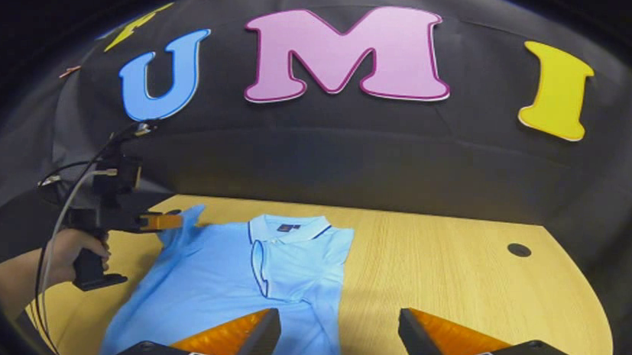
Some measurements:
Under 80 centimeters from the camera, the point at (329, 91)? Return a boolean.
true
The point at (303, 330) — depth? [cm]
22.7 centimeters
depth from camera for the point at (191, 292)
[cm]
28.9 centimeters
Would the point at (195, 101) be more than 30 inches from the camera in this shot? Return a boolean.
false
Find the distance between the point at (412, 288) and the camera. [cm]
28.6 centimeters
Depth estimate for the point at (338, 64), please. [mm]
374 millimeters
